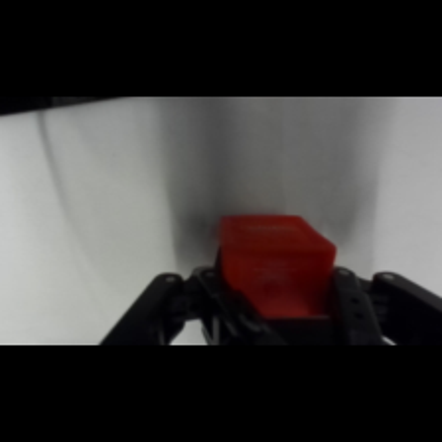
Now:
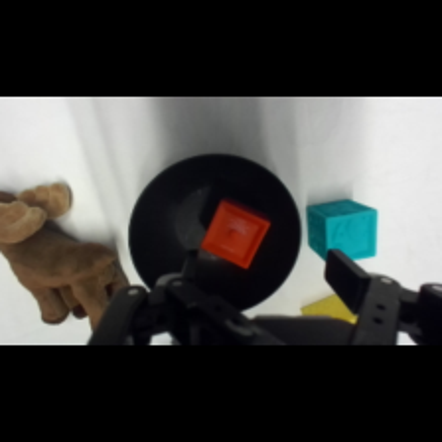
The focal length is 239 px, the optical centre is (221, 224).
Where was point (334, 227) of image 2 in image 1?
out of view
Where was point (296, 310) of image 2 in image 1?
out of view
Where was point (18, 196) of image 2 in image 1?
out of view
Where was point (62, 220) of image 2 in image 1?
out of view
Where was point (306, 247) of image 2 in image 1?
out of view
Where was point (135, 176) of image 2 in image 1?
out of view
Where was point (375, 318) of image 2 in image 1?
on the gripper
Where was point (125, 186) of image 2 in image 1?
out of view
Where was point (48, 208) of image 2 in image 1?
out of view
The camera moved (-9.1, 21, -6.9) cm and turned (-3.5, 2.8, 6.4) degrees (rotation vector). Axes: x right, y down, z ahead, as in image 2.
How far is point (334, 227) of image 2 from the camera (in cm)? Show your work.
In image 1: out of view, so can't triangulate
Depth by eye ≈ 25.6 cm
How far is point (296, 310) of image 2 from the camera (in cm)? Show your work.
In image 1: out of view, so can't triangulate
Depth by eye ≈ 33.7 cm
